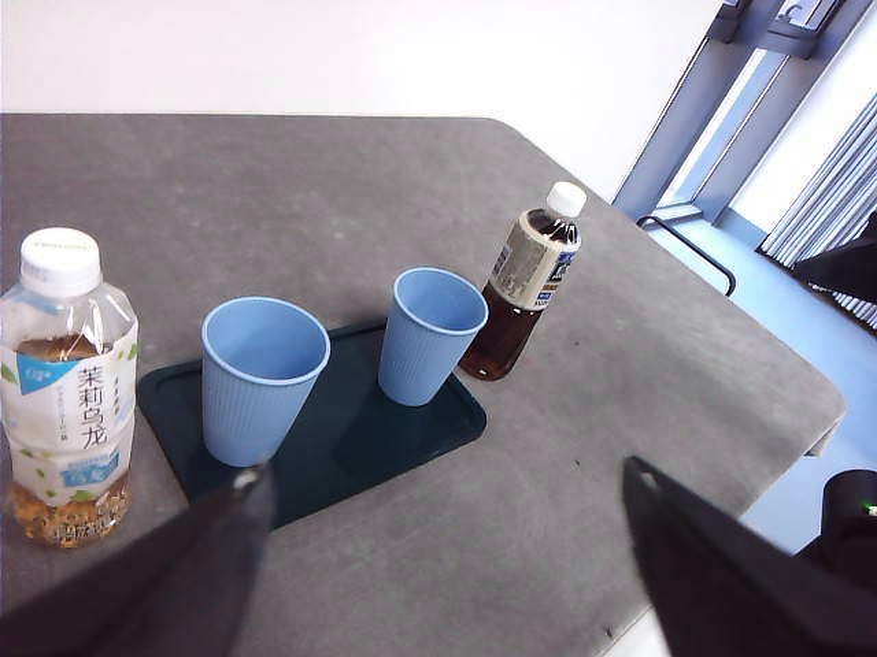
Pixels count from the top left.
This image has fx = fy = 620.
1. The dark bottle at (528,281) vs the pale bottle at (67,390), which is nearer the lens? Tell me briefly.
The pale bottle, I think.
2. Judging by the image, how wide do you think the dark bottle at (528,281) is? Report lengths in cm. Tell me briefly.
Roughly 6.3 centimeters.
